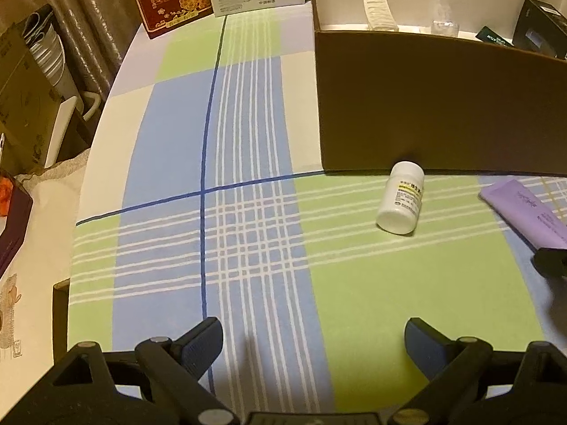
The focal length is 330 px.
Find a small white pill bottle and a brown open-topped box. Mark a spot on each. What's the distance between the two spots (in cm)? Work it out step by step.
Small white pill bottle: pixel (399, 210), depth ≈ 20.6 cm
Brown open-topped box: pixel (433, 100), depth ≈ 18.2 cm
Offset in the image plane ≈ 6.9 cm
Depth offset = 20.6 − 18.2 = 2.4 cm
Distance = √(offset in the image plane² + depth offset²) = √(6.9² + 2.4²) = 7.3 cm
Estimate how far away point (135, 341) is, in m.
0.198
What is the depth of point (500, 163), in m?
0.232
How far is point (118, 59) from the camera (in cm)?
112.7
